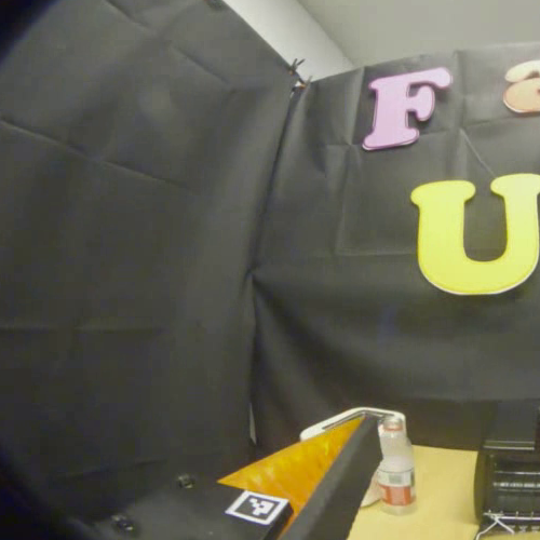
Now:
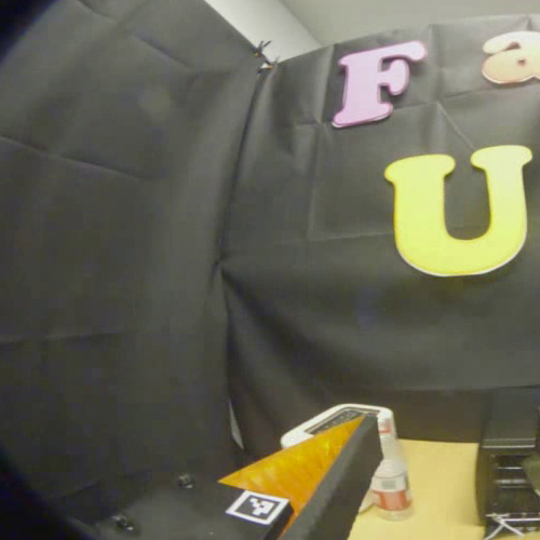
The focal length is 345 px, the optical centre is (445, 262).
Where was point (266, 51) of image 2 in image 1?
[299, 69]
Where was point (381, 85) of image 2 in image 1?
[409, 111]
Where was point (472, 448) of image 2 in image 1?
[476, 452]
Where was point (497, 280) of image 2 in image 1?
[510, 300]
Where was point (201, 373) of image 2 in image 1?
[226, 373]
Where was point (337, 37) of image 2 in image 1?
[368, 59]
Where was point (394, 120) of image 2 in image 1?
[420, 145]
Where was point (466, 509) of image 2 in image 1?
[465, 507]
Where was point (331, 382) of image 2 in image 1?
[349, 388]
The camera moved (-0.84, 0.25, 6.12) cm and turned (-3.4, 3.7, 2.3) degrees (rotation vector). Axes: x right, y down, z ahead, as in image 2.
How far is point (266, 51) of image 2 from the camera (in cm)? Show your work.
Same point in image 1: (299, 69)
Lens distortion: too large to triangulate
Estimated depth ~ 110.7 cm
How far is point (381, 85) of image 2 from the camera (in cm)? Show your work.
Same point in image 1: (409, 111)
Lens distortion: too large to triangulate
Estimated depth ~ 94.5 cm
